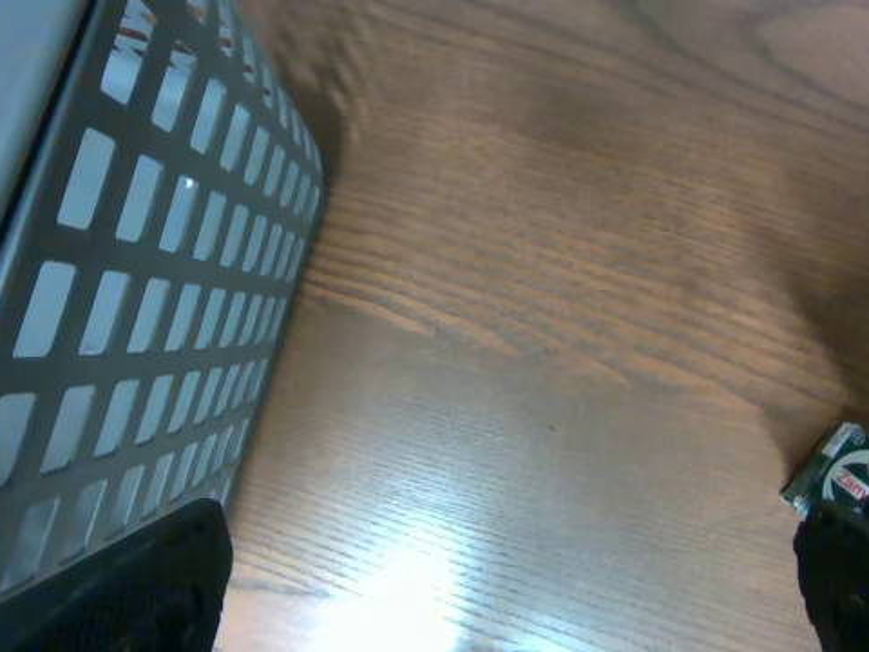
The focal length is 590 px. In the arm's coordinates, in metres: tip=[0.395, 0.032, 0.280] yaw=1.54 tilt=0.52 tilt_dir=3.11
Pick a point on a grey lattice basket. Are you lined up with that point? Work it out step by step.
Grey lattice basket: pixel (124, 165)
Going straight down, the gripper lands at: (504, 408)
Gap right in the image ≈ -0.113 m
Gap up in the image ≈ 0.085 m
Image right, in the arm's axes = (cos(yaw), sin(yaw)) = (cos(1.54), sin(1.54)) = (0.031, 1.000)
Image up, in the arm's axes = (-sin(yaw), cos(yaw)) = (-1.000, 0.031)
Move = gap right × image right + gap up × image up = -0.113 × (0.031, 1.000) + 0.085 × (-1.000, 0.031) = (-0.089, -0.110) m
Goal = tip + move = (0.395, 0.032) + (-0.089, -0.110) = (0.306, -0.078) m
Distance to move = √((-0.089)² + (-0.110)²) = 0.141 m
Lined up (within 0.02 m)? 0.141 ≥ 0.02, so no
